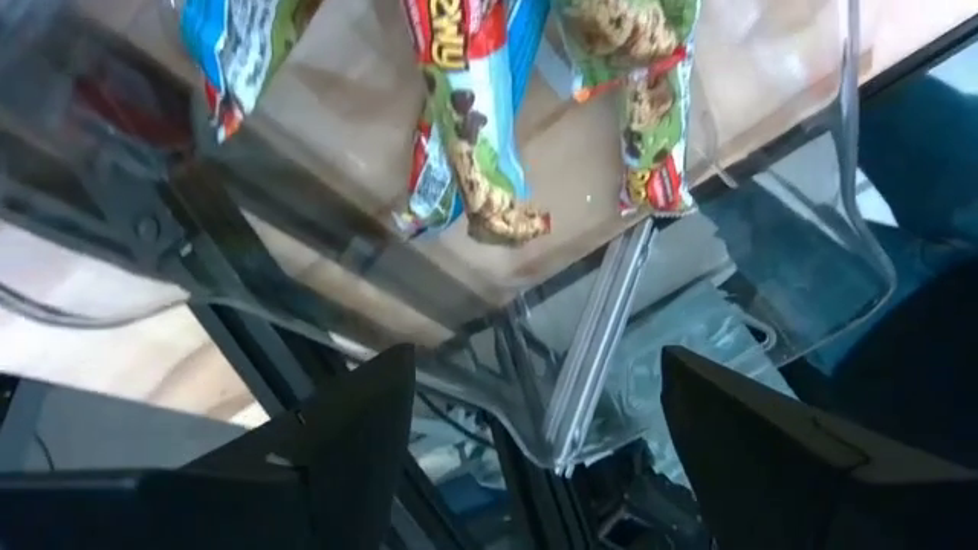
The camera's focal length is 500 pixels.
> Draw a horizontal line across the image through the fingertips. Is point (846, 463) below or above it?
below
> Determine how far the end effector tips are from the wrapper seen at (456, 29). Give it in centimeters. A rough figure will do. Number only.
9
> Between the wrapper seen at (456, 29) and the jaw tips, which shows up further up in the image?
the wrapper seen at (456, 29)
